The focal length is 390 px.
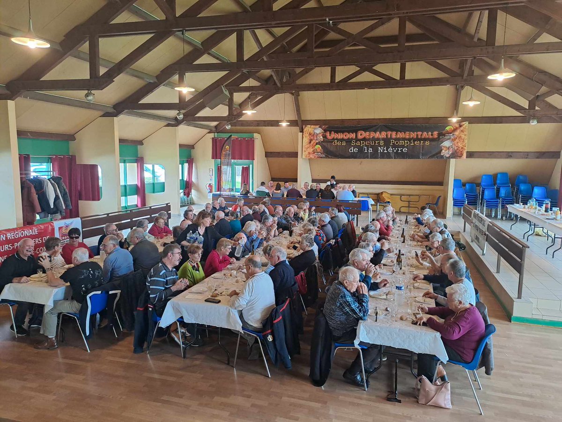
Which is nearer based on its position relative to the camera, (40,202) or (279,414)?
(279,414)

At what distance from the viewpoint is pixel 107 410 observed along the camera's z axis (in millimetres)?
3541

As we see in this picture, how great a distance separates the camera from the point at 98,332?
16.7 feet

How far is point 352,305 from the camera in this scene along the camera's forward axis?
147 inches

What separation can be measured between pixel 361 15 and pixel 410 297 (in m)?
4.50

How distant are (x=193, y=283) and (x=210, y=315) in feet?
2.82

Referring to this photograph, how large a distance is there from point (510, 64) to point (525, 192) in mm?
5604

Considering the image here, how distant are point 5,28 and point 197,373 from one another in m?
6.33

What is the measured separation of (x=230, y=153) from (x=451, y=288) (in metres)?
14.1

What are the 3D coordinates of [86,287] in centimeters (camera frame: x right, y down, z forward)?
(-222, 87, 450)

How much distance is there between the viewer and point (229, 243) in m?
5.37

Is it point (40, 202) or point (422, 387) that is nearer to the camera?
point (422, 387)

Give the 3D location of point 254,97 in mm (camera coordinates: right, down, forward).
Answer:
(-992, -4185, 14555)

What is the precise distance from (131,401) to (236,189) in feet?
46.7

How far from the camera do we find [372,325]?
364cm

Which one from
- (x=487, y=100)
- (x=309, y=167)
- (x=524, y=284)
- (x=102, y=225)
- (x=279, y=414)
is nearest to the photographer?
(x=279, y=414)

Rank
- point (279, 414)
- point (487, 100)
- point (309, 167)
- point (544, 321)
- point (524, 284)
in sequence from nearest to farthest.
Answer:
point (279, 414)
point (544, 321)
point (524, 284)
point (487, 100)
point (309, 167)

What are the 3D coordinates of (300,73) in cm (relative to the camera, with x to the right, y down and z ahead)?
(66, -463, 1331)

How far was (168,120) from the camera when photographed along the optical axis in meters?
13.9

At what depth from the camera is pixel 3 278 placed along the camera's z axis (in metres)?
4.72

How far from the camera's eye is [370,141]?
1436 cm

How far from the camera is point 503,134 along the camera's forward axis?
537 inches

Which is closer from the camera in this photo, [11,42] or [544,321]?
[544,321]
